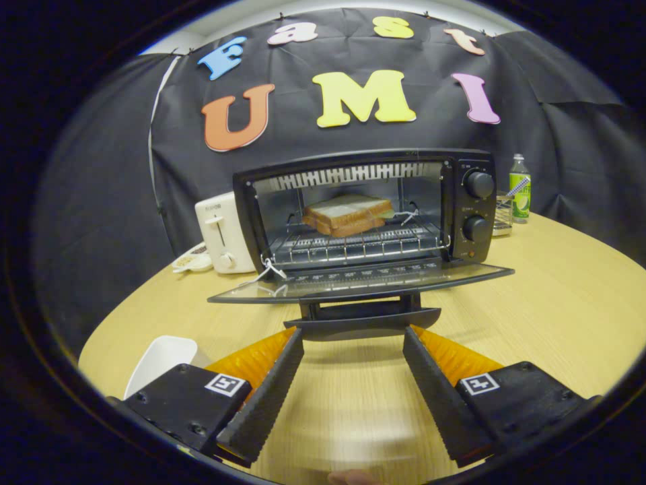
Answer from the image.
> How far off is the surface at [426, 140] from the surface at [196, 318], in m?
0.846 metres
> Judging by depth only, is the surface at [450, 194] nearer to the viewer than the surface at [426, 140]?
yes
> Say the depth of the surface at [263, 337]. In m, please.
0.219 metres
